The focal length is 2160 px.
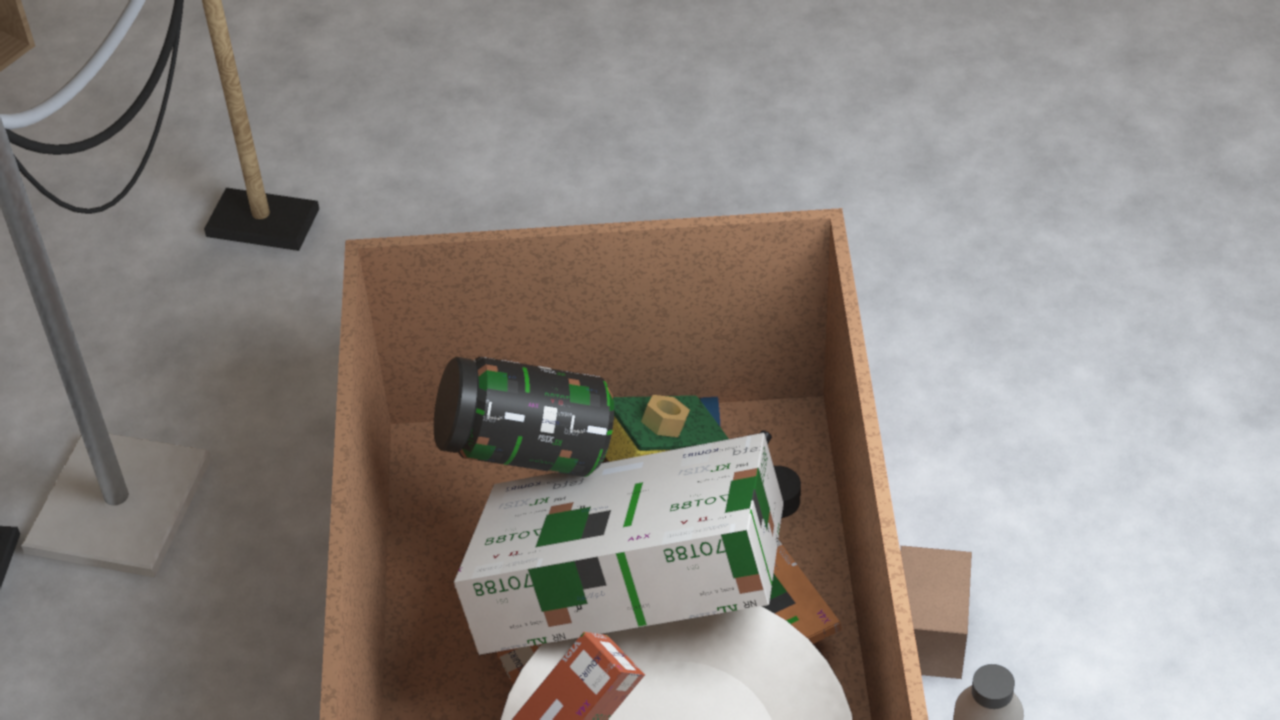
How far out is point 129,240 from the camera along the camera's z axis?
2.055 m

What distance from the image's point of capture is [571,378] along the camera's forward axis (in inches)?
64.51

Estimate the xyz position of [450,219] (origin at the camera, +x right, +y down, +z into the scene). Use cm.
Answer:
(-18.1, -13.4, 205.8)

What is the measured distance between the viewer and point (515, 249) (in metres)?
1.734

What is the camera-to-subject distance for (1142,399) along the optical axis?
1.876 meters

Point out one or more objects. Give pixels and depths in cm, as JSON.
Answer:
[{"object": "jar", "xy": [523, 415], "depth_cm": 160.7}, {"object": "nut", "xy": [665, 416], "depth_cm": 172.1}]

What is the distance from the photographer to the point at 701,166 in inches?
82.48

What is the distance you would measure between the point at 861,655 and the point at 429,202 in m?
0.654

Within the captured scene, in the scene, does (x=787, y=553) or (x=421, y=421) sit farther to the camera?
(x=421, y=421)

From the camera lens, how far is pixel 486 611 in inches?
61.72

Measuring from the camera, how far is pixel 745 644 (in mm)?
1589

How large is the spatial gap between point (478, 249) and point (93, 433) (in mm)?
348

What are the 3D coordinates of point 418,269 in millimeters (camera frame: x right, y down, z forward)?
(-179, -73, 1745)

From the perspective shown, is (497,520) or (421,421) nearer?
(497,520)

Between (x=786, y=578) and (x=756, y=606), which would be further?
(x=786, y=578)

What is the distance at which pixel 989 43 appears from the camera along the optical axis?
7.226ft

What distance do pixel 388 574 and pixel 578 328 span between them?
0.258 metres

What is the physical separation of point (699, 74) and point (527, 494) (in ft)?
2.195
